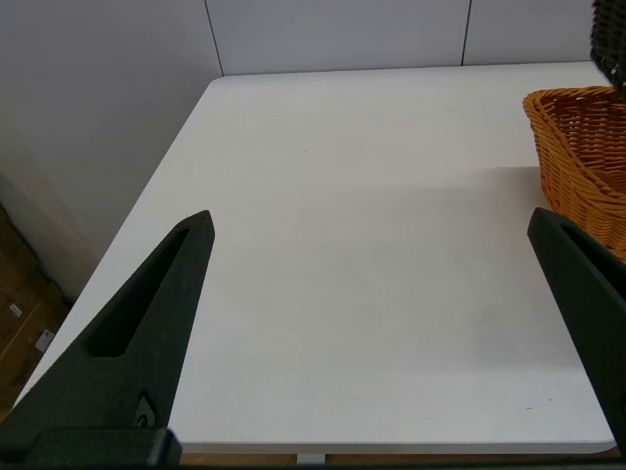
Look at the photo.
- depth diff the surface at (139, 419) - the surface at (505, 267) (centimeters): -28.4
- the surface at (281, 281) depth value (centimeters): 36.9
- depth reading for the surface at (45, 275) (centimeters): 122.5
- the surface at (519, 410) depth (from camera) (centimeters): 26.6
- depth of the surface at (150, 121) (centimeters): 79.6
